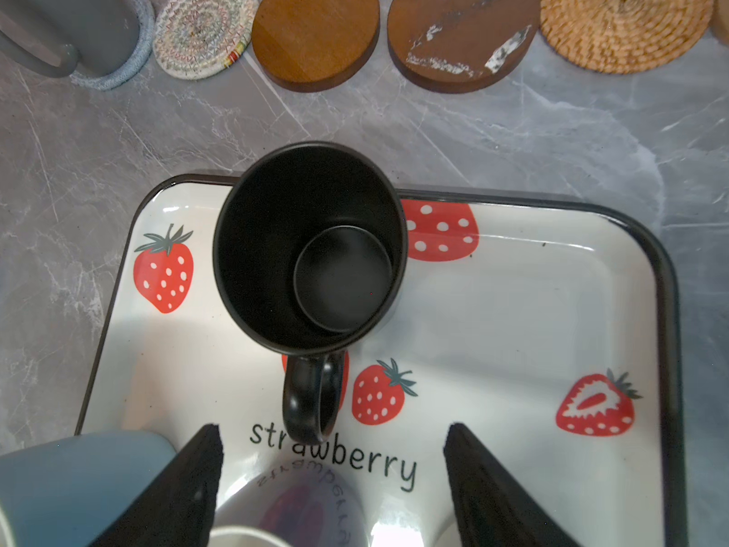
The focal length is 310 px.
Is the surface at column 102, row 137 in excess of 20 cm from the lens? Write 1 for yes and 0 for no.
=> 1
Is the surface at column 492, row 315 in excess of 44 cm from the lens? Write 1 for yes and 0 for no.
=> 0
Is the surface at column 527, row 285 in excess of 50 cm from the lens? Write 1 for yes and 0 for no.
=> 0
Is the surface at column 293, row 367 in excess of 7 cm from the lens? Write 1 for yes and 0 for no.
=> 1
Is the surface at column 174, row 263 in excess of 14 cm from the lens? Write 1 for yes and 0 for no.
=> 1
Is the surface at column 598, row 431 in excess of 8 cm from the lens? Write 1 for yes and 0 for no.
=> 1
